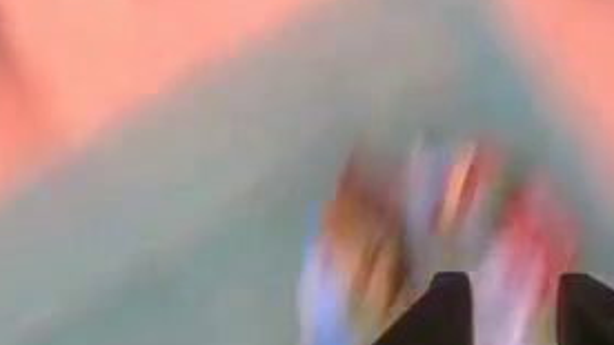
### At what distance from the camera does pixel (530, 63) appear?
8.7 in

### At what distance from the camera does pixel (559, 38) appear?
8.6 in

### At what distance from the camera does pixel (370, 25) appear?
9.4 in

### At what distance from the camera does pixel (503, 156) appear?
8.4 in

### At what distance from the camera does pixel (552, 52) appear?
8.6 in

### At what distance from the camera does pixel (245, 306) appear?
8.8 in

